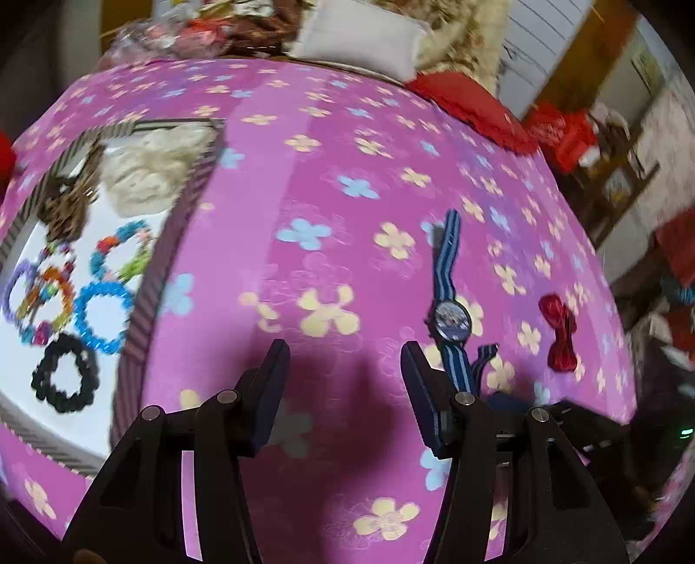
[request] Next, the distance between the spot at pixel (457, 337) and the spot at pixel (281, 441). Give it in cm.
[reply] 15.2 cm.
[request] How far into the scene is the spot at pixel (527, 133), counting from the camera in cm?
[reply] 56.4 cm.
[request] Give me the range from the camera to the spot at pixel (547, 253). Give it in cm.
[reply] 33.6 cm.
[request] Could you estimate how far the spot at pixel (457, 337) is from the camera in cm?
[reply] 19.9 cm.
[request] What's the distance from my viewpoint to the spot at pixel (281, 441) in cm?
[reply] 14.1 cm.
[request] Based on this photo, what's the distance between the spot at pixel (434, 197) and the spot at pixel (547, 253) in cm?
[reply] 22.4 cm.
[request] How much more distant than the spot at pixel (186, 325) is the spot at pixel (434, 197) in cm?
[reply] 14.5 cm.
